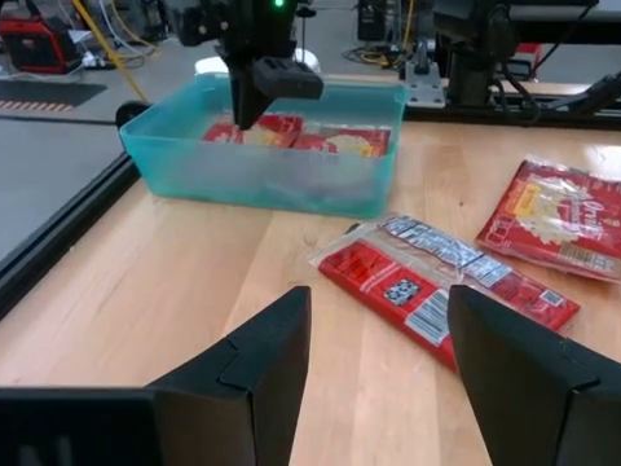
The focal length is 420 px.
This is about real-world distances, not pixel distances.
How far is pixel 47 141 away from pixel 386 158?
2.716 meters

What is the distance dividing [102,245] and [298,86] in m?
0.213

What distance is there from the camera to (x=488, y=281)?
29.1 cm

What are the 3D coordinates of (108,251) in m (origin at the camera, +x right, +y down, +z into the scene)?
(-0.168, 0.016, 0.361)

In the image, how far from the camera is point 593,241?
0.319m

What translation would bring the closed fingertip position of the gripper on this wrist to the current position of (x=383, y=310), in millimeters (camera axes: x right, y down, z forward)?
(32, 33, 176)

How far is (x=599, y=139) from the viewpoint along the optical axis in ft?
1.583

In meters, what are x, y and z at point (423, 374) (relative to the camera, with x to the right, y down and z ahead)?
(0.069, 0.087, 0.250)

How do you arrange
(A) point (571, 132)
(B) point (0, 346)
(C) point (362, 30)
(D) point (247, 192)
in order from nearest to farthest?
(B) point (0, 346) → (D) point (247, 192) → (A) point (571, 132) → (C) point (362, 30)

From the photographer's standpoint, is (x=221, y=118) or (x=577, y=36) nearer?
(x=221, y=118)

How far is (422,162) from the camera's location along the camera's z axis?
1.500 ft

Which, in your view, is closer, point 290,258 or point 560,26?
point 290,258

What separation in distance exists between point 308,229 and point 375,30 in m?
3.768

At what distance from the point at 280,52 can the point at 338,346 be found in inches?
10.43

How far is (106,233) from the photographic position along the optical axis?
1.249ft

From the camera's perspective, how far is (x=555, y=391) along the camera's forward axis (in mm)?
58

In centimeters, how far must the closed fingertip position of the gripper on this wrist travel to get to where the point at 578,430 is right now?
5.8

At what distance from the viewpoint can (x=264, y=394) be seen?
6.7 cm

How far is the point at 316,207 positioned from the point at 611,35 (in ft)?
2.479

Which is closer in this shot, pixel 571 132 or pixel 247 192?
pixel 247 192

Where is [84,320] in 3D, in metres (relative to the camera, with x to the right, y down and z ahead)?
(-0.156, 0.061, 0.302)

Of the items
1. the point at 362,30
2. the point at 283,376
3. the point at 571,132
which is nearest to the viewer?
the point at 283,376

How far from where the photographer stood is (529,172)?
1.333ft

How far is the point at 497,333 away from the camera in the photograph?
7.4 cm

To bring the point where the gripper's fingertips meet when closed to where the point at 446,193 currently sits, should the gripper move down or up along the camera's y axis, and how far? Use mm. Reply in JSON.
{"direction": "up", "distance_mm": 59}

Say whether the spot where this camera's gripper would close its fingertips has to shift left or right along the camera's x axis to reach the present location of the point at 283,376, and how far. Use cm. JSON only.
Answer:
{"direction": "left", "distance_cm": 2.3}

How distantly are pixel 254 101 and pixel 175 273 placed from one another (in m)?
0.189
